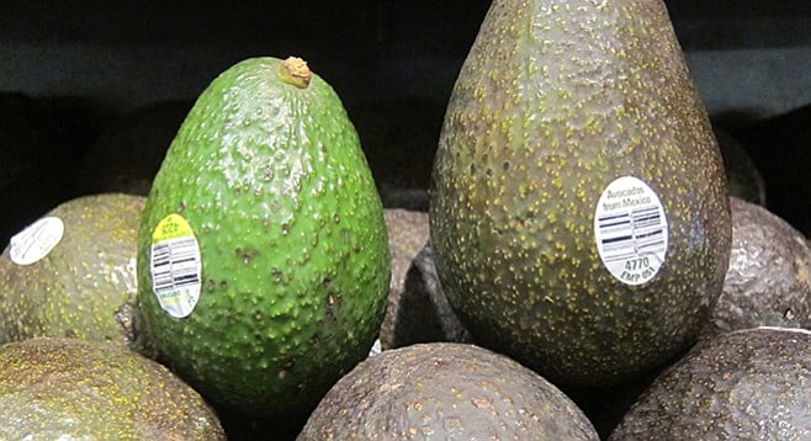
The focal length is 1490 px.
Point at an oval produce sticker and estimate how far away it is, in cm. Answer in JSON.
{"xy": [631, 230], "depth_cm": 38.0}
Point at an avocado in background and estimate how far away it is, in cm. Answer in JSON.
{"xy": [264, 244], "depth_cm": 38.4}
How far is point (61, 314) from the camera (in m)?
0.430
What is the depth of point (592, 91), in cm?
38.0
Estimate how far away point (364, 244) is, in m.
0.400
